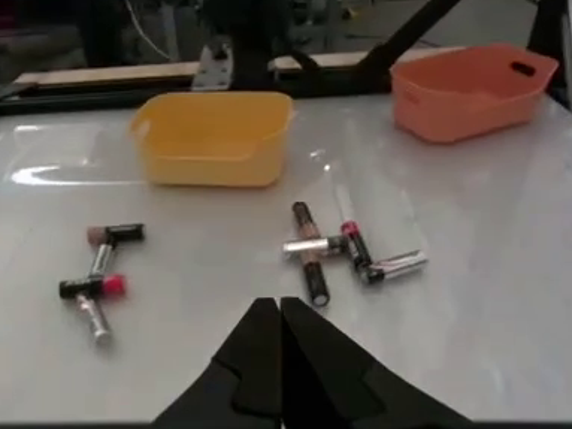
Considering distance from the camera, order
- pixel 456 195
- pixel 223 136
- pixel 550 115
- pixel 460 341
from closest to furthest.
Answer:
pixel 460 341 < pixel 456 195 < pixel 223 136 < pixel 550 115

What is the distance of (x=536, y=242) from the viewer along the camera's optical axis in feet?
1.317

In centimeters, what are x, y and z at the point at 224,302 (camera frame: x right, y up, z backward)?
(-4.5, -6.4, -34.6)

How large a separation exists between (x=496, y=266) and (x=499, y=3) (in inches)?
163.59

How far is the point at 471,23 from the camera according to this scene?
349.4 cm

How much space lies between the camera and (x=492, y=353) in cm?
31.1

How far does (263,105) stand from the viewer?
0.512 m

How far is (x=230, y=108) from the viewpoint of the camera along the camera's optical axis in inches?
20.45

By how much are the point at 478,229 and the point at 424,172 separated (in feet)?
0.309

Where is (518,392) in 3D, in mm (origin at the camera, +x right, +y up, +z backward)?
(133, -103, -289)

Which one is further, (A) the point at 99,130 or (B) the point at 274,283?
(A) the point at 99,130

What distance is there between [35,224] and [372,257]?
304 millimetres

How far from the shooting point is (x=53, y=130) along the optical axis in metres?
0.591

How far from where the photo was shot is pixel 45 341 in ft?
1.031

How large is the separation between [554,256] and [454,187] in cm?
10.9

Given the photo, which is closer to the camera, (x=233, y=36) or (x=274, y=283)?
(x=274, y=283)

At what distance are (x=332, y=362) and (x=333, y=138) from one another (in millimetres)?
495

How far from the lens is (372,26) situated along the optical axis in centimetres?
361.2

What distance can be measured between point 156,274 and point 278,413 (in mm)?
330

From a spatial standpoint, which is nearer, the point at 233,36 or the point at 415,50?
the point at 233,36

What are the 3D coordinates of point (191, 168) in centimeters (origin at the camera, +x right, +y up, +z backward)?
(-9.1, 4.4, -46.1)

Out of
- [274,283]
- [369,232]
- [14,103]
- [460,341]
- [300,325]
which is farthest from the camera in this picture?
[14,103]

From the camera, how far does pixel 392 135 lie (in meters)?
0.557
